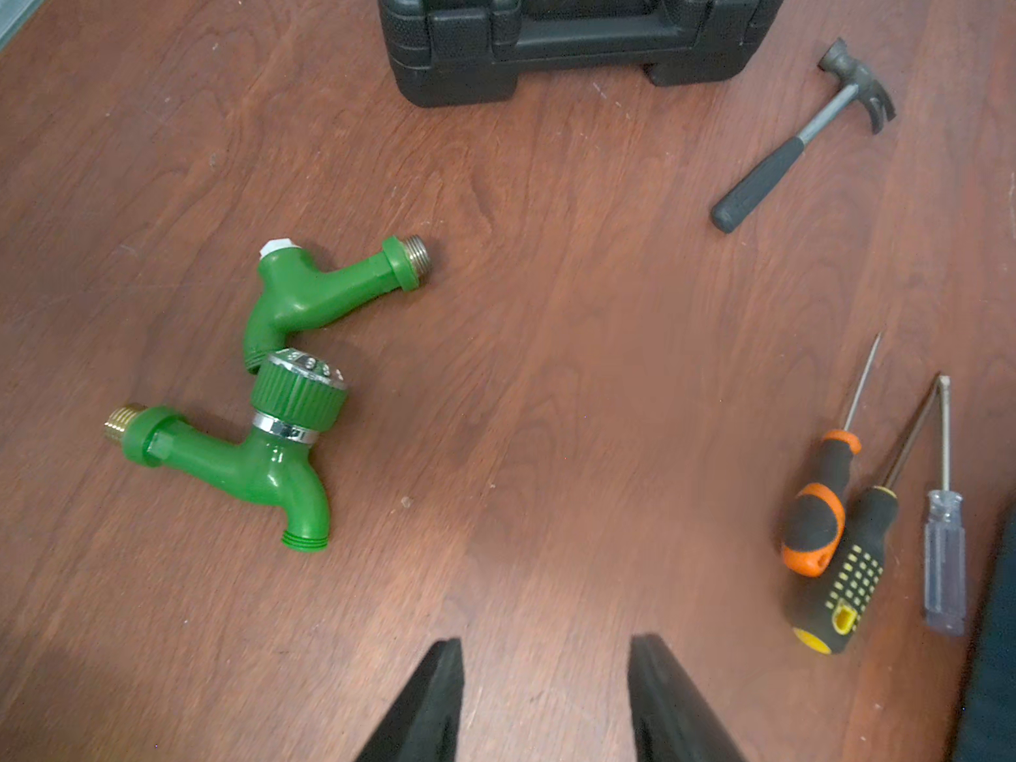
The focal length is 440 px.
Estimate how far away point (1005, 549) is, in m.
0.265
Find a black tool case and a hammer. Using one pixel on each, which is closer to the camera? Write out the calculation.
Black tool case: pixel (461, 47), depth: about 23.9 cm
Hammer: pixel (861, 88), depth: about 31.3 cm
Compare the depths: 23.9 < 31.3
Closer to the camera: black tool case
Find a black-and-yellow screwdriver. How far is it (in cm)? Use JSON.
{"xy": [835, 596], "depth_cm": 22.9}
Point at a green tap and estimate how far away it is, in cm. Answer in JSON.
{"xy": [308, 297], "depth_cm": 22.6}
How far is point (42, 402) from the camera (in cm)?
22.3
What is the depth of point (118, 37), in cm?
26.2
